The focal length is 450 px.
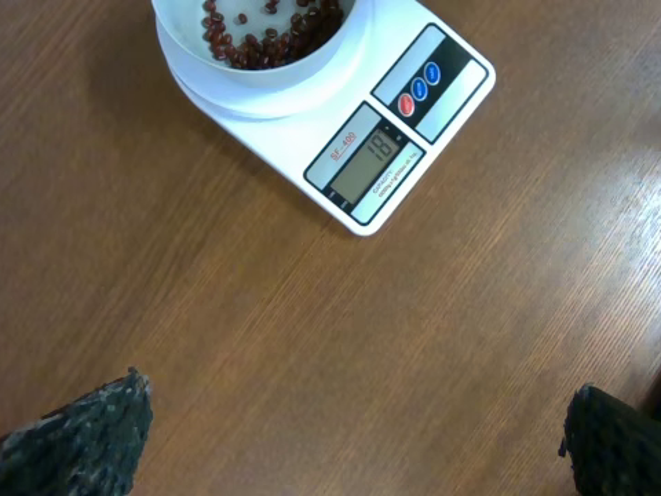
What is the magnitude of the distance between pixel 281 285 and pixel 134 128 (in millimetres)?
159

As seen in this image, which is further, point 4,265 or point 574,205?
point 4,265

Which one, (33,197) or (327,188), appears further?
(33,197)

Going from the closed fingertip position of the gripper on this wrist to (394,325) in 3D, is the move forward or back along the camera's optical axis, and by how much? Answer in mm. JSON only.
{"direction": "forward", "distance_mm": 212}

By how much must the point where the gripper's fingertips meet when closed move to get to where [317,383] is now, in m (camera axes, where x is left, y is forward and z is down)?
(0.015, 0.212, 0.059)

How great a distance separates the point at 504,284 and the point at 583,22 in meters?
0.207

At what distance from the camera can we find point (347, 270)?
31.4 centimetres

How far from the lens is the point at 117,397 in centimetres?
8.6

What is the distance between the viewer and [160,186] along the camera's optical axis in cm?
33.1

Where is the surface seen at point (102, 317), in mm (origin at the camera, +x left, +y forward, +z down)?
(158, 324, 49)

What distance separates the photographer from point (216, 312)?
1.043 feet

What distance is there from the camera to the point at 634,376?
29.1 centimetres

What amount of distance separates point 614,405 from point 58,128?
1.257 feet

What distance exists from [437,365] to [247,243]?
157 millimetres

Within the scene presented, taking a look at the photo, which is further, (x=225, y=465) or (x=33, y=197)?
(x=33, y=197)

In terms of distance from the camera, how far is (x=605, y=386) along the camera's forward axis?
292 millimetres

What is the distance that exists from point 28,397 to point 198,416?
0.393 feet

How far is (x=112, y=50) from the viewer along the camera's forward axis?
0.346m

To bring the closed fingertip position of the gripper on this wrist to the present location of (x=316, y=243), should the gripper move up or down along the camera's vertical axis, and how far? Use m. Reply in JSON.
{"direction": "up", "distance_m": 0.037}

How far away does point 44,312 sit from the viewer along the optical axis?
12.93 inches

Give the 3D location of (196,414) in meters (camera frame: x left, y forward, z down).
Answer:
(0.091, 0.312, 0.113)

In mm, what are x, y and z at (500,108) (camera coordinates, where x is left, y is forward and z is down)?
(-124, 317, -102)

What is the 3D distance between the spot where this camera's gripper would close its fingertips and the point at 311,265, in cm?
22.3

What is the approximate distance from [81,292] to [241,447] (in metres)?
0.156

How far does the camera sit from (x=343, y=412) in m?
0.304
